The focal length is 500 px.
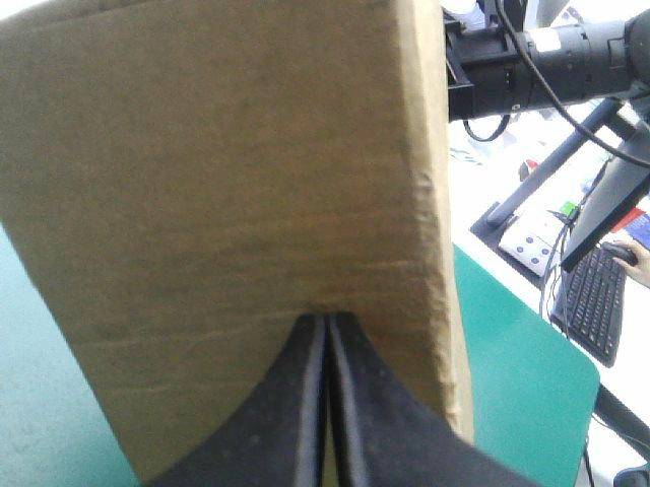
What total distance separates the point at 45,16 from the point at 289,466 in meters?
0.093

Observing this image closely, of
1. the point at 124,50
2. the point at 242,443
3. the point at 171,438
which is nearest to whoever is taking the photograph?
the point at 242,443

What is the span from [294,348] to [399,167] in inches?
1.62

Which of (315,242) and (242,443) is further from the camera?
(315,242)

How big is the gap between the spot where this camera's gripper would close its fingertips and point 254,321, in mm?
19

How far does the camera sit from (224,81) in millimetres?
98

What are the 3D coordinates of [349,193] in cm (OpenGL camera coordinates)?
(0.6, 0.5, -10.4)

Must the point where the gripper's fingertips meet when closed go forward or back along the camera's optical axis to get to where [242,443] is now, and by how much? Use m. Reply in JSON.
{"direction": "back", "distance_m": 0.052}

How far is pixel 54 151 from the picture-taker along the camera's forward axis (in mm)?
110

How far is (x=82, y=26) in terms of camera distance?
9.7 cm

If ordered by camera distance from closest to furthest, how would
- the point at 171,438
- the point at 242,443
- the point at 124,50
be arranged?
the point at 242,443 < the point at 124,50 < the point at 171,438

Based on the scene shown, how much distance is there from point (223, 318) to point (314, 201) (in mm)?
40

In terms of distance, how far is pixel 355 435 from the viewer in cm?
7.0

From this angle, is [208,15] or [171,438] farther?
[171,438]

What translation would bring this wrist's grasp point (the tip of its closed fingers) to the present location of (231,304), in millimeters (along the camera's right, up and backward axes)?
(-23, 11, -1)

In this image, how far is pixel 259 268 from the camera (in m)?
0.115

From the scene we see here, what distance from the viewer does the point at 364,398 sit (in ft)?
0.262

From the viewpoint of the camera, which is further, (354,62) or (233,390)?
(233,390)

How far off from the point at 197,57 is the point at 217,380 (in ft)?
0.269

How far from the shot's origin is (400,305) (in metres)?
0.114

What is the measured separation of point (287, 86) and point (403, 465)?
0.068 metres

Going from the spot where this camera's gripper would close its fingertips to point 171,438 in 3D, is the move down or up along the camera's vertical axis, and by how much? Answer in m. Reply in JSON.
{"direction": "down", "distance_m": 0.032}

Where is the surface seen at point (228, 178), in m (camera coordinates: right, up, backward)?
(-0.020, 0.009, -0.107)

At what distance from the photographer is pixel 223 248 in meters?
0.115

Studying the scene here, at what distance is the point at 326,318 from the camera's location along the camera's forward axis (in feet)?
0.367

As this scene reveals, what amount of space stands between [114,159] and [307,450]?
74 millimetres

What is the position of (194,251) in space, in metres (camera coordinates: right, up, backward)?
(-0.029, -0.008, -0.116)
